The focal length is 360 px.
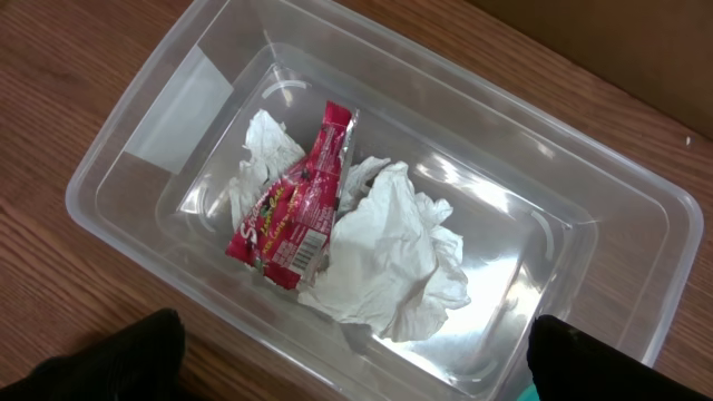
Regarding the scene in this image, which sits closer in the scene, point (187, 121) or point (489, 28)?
point (187, 121)

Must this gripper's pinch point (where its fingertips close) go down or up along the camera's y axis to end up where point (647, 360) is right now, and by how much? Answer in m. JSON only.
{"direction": "down", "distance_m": 0.047}

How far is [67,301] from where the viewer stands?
29.1cm

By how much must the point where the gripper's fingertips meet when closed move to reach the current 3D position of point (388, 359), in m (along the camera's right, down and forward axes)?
(0.025, 0.090, 0.188)

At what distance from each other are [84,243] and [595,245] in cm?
41.6

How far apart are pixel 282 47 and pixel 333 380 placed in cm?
26.3

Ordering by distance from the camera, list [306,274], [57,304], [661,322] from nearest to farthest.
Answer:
[661,322] → [306,274] → [57,304]

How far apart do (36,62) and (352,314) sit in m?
0.355

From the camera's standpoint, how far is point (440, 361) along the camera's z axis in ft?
0.931

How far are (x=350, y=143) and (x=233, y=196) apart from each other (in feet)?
0.339

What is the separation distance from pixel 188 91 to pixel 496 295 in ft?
0.904

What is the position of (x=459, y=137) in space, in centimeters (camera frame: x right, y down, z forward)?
(8.4, -5.3, 29.7)

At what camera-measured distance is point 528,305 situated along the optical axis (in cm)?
29.0

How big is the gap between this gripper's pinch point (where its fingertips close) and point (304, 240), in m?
0.172

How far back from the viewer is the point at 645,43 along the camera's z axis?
0.870 ft

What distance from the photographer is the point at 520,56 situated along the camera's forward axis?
319 mm

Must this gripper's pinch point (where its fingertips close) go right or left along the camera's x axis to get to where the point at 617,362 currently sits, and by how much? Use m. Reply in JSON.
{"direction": "right", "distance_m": 0.050}

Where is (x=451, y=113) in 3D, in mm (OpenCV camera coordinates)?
(69, -65, 265)

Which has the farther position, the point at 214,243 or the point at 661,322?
the point at 214,243

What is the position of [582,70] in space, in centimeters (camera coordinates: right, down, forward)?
(19.8, -11.6, 31.7)

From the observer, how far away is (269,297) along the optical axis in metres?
0.288

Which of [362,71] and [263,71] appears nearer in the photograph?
[362,71]

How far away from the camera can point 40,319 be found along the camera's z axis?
289 millimetres

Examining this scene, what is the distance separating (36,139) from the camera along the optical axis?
310mm

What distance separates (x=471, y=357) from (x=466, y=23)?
28.6 cm

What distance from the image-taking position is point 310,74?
12.37 inches

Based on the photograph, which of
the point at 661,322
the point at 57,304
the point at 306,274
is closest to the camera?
the point at 661,322
